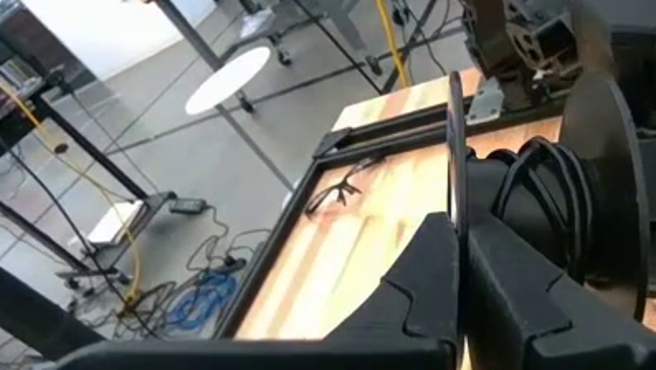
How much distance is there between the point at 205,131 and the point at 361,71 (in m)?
1.379

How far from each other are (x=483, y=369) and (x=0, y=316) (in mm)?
2046

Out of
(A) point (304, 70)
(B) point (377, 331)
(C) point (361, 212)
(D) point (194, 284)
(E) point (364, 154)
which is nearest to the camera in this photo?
(B) point (377, 331)

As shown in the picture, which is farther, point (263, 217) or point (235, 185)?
point (235, 185)

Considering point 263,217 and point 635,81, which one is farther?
point 263,217

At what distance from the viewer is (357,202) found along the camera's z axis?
0.782m

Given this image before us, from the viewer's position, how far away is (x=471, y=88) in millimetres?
811

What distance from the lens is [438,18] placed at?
305.1 centimetres

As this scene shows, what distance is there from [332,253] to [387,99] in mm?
339

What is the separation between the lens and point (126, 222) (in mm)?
2940

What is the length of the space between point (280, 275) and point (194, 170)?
2779mm

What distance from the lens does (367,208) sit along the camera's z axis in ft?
2.474

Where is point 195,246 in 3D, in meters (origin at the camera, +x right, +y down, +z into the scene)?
(-0.621, 0.291, 2.702)

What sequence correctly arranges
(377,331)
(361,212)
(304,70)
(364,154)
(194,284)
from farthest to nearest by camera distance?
(304,70) → (194,284) → (364,154) → (361,212) → (377,331)

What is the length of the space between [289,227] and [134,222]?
91.83 inches

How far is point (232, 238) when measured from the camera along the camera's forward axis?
8.417 ft

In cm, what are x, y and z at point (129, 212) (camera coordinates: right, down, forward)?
(-102.8, 13.6, 299.4)

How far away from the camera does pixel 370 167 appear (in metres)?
0.827

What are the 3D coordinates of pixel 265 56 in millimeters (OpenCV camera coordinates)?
(-235, -491, 2067)

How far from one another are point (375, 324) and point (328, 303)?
2.016 ft

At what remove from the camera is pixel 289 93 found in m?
3.502

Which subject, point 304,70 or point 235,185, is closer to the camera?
point 235,185

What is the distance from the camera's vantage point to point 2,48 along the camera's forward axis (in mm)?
2516
